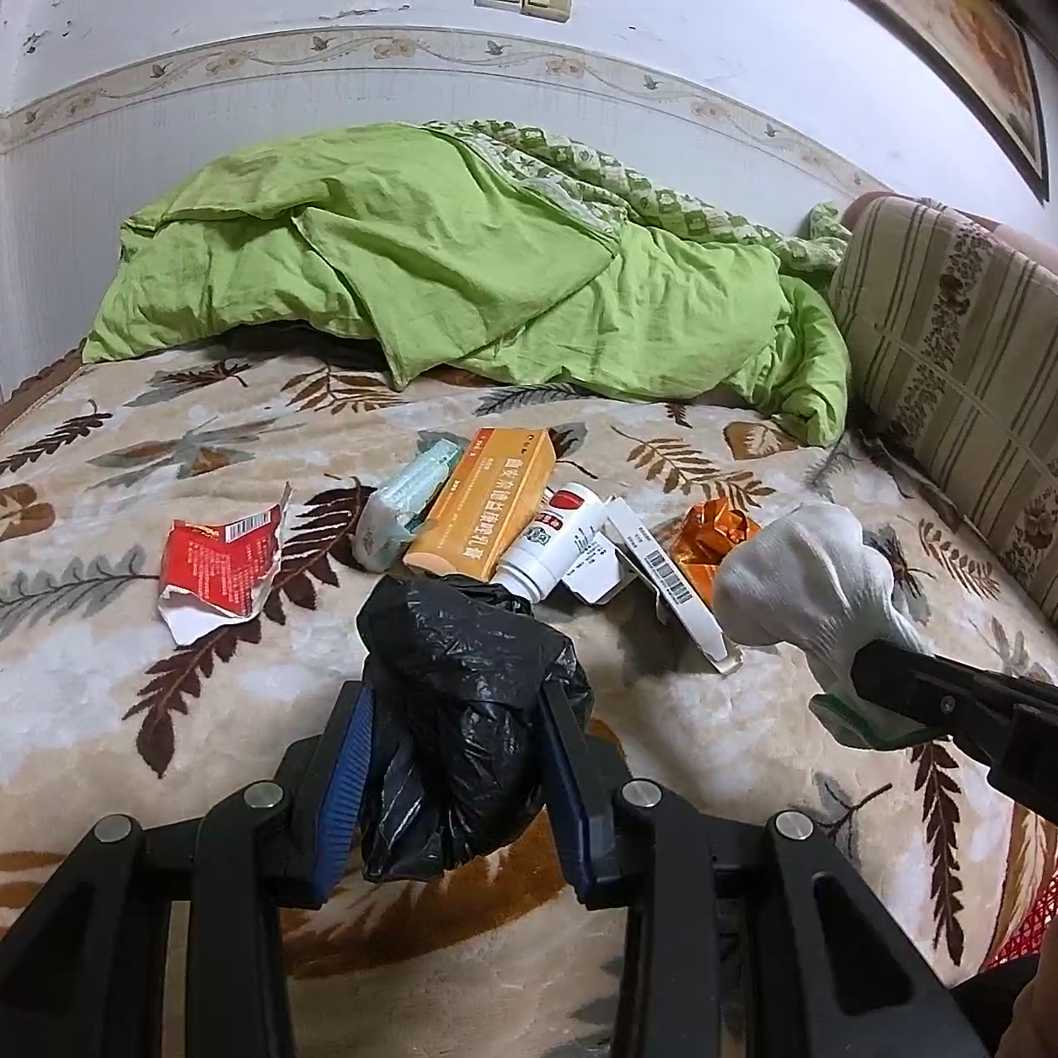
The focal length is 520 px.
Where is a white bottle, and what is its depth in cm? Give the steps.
Location: (569, 519)
Edge pixels: (528, 524), (574, 562)
Span in pixels = sqrt((574 - 528)**2 + (562 - 524)**2) = 60 px
Actual span ~ 2.9 cm
Depth = focal length * actual span / span in pixels = 520 * 2.9 / 60 = 25.1 cm
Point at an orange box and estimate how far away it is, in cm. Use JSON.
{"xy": [489, 496], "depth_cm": 27.7}
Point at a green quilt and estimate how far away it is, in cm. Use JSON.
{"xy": [508, 253], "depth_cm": 51.2}
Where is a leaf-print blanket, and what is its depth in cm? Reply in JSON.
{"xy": [35, 705], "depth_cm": 17.2}
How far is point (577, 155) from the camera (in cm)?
61.0
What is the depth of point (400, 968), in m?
0.121
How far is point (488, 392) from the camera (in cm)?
51.8
